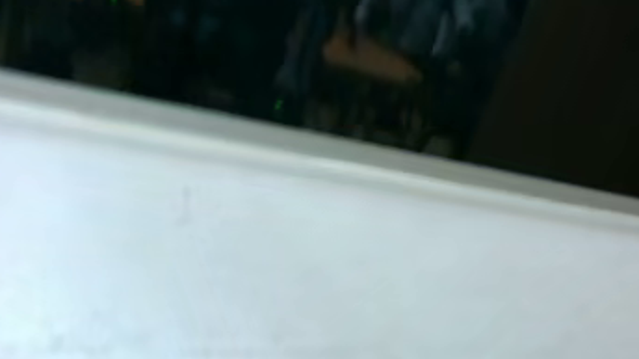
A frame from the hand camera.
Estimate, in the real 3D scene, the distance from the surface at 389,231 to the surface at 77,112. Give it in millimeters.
304 mm
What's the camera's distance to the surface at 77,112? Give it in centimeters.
49.9 cm
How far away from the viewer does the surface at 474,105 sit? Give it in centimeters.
70.6 cm
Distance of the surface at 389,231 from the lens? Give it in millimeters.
623 mm
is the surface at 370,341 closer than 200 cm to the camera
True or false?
true
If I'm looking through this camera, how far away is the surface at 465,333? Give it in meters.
0.728 m
